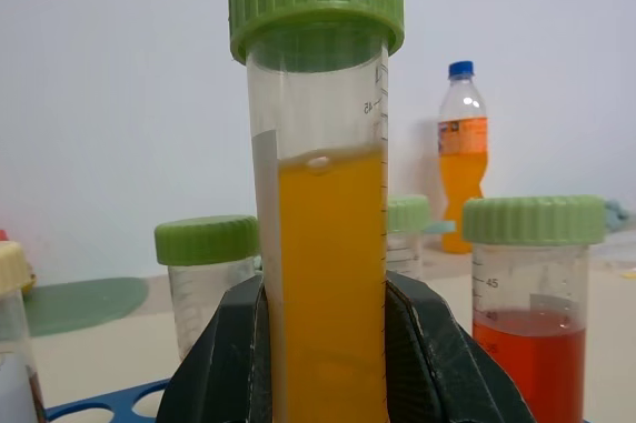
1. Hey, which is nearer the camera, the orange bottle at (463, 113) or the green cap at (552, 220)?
the green cap
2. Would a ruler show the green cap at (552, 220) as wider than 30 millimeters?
no
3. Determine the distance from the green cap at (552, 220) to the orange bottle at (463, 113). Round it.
51 centimeters
